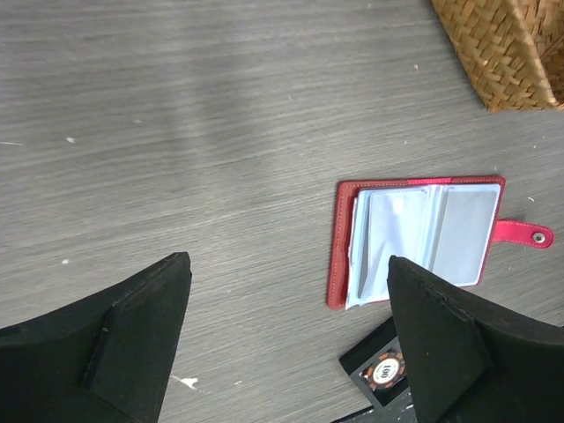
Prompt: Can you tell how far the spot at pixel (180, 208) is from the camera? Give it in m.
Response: 0.243 m.

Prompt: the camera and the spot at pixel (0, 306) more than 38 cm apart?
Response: No

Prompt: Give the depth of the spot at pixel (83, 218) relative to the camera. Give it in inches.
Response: It's 8.9 in away.

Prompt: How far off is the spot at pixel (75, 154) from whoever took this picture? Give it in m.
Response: Looks like 0.214 m.

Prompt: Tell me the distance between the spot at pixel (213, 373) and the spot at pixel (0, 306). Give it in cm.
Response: It comes to 14.8 cm.

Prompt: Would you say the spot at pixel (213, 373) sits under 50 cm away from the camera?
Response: Yes

